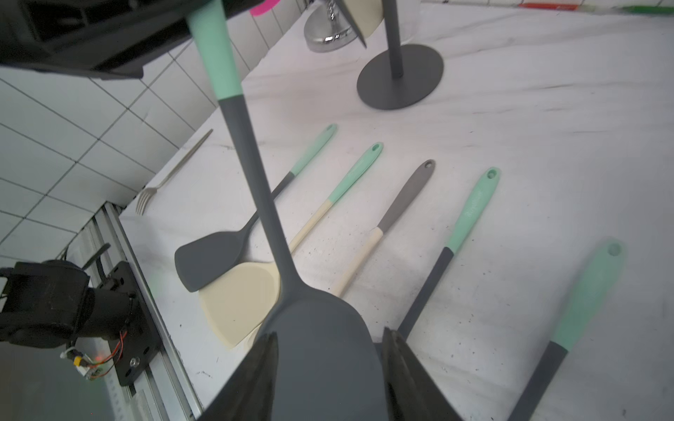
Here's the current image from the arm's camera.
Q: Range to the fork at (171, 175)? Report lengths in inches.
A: approximately 20.3 inches
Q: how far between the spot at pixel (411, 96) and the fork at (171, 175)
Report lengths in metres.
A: approximately 0.504 metres
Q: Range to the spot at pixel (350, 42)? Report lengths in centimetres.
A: approximately 48.9 centimetres
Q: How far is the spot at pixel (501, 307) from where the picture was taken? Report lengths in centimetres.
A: approximately 22.9 centimetres
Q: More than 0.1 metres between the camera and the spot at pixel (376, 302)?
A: yes
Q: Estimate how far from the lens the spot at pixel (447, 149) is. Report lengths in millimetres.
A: approximately 316 millimetres
